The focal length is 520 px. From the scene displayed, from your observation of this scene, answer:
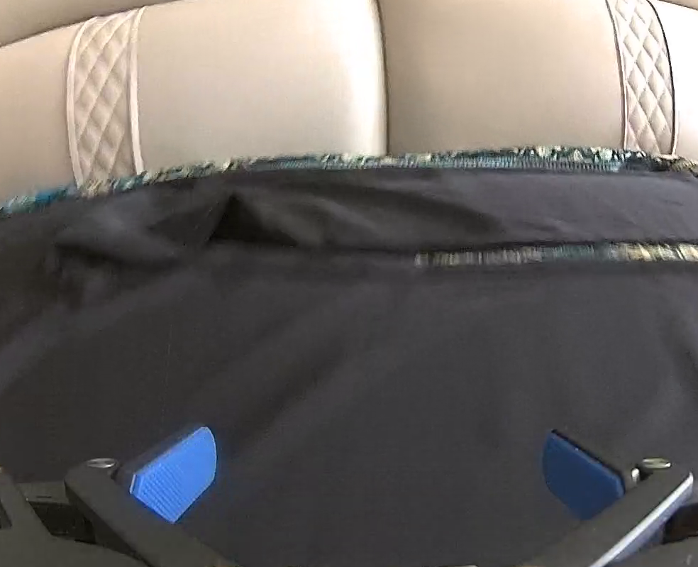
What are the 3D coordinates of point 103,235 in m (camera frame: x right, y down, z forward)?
(-0.173, -0.034, 0.347)

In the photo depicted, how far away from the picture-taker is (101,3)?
560 mm

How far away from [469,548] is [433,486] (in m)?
0.032

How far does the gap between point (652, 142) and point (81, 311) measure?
654 mm

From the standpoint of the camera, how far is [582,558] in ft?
0.190

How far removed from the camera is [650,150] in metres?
0.586

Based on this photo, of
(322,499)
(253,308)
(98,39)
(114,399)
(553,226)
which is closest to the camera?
(322,499)

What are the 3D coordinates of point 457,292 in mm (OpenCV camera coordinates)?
(63, 5, 307)

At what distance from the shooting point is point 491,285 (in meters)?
0.311

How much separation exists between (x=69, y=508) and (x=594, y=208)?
435 millimetres

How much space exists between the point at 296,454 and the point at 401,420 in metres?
0.050

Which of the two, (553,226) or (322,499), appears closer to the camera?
(322,499)

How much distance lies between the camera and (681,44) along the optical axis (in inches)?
22.05

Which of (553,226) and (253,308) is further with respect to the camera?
(553,226)

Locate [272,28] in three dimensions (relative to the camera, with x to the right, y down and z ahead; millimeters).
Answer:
(-92, -297, 563)

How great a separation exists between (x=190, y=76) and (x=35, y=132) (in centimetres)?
21.3

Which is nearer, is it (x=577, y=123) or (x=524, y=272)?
(x=524, y=272)

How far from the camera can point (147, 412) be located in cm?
24.2

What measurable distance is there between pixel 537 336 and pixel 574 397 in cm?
4.4

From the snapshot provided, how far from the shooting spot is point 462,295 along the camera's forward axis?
30.3 cm

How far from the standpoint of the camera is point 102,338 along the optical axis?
0.284m

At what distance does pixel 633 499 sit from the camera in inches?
2.79

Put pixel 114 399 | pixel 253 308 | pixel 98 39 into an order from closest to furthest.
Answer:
pixel 114 399, pixel 253 308, pixel 98 39
